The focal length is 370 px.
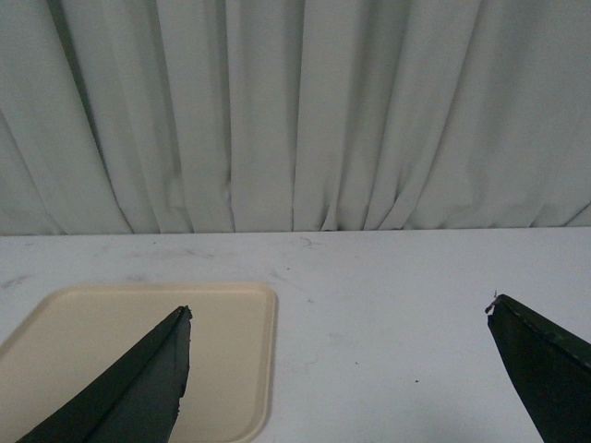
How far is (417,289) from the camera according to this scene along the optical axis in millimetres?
504

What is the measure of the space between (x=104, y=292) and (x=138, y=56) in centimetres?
31.1

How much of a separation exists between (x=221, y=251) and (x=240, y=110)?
0.224 meters

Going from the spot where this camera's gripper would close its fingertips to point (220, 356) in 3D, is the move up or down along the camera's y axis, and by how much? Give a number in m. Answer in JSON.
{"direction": "down", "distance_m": 0.122}

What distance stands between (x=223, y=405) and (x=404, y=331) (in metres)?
0.221

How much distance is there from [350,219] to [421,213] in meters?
0.119

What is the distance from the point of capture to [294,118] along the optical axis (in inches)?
20.21

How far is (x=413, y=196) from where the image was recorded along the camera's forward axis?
575mm

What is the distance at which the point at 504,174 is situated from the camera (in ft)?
1.842

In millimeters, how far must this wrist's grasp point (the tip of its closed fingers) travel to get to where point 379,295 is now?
413

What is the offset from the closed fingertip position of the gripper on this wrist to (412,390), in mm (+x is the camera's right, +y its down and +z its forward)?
(109, 144, 268)

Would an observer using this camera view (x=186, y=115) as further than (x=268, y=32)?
Yes

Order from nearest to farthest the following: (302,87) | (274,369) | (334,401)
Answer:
(334,401), (274,369), (302,87)

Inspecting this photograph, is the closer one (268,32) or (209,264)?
(268,32)

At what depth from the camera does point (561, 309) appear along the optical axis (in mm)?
465

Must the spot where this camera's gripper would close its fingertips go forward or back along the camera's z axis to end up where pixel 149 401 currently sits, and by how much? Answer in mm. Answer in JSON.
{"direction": "back", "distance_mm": 21}

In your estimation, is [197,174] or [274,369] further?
[197,174]

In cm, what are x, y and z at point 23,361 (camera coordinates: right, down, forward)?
(-29.9, 14.9, 40.0)

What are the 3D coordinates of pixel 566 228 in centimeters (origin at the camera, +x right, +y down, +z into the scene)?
(47.2, 0.4, 63.6)

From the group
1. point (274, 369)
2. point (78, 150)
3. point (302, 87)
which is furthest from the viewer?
point (78, 150)

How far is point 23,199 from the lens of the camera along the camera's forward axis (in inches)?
23.08

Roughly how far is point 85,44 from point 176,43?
0.123 metres

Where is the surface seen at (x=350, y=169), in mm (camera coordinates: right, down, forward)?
(82, -86, 556)

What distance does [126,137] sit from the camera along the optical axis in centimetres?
52.2

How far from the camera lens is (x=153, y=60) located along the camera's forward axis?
0.461 m

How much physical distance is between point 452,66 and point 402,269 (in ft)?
0.918

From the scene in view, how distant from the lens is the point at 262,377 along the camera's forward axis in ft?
1.240
